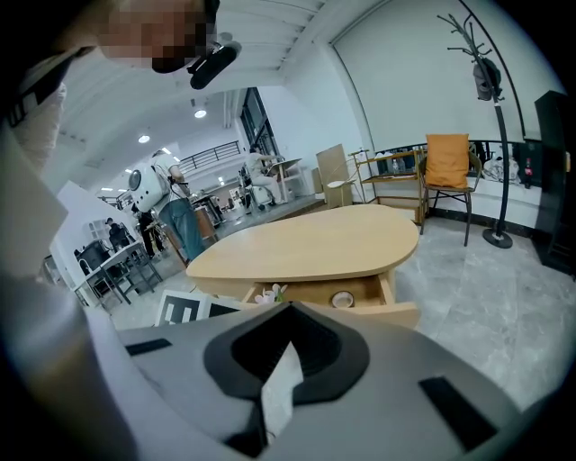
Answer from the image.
3D dist the drawer seen at (360, 293) to point (304, 138)	108 inches
further back: point (302, 179) or the drawer seen at (360, 293)	point (302, 179)
estimated depth of point (323, 284)	15 inches
est. distance point (351, 182) to point (337, 269)	63 inches
point (359, 236) depth value	15 inches
distance from camera to point (351, 182)	61 inches
depth reading for point (304, 138)	88 inches
point (337, 269) vs point (284, 269) closest	point (337, 269)
